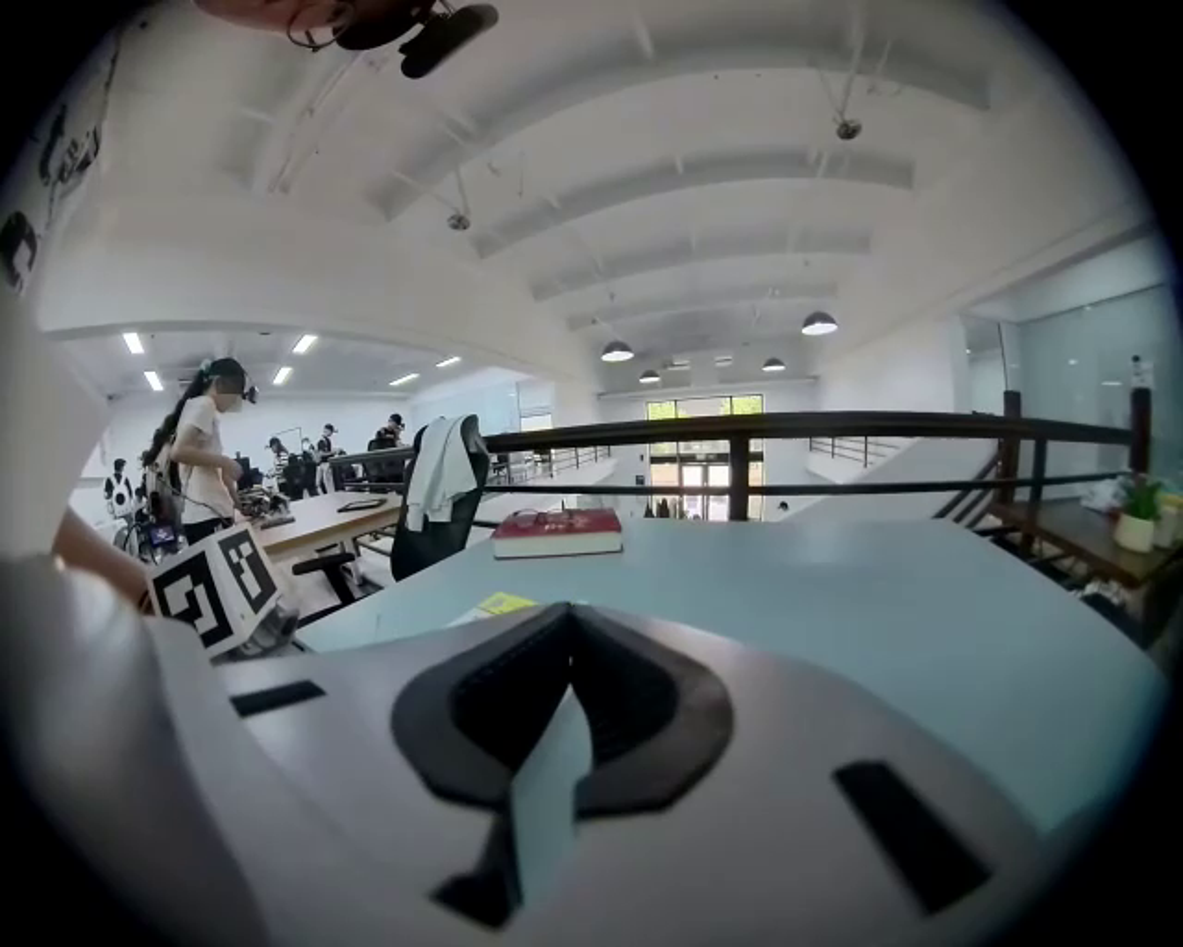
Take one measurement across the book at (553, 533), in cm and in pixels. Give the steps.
Actual size ≈ 26.1 cm
Edge pixels: (494, 536), (619, 530)
Size in pixels = √((619 - 494)² + (536 - 530)²) = 125 px
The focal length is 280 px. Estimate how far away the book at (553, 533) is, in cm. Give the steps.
Distance = focal length × actual size / size in pixels = 280 × 26.1 / 125 = 58.5 cm
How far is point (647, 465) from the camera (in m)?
7.17
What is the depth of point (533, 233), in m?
2.78
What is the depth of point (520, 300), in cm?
411.5
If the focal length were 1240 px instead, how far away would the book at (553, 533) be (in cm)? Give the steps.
Distance = focal length × actual size / size in pixels = 1240 × 26.1 / 125 = 258.9 cm
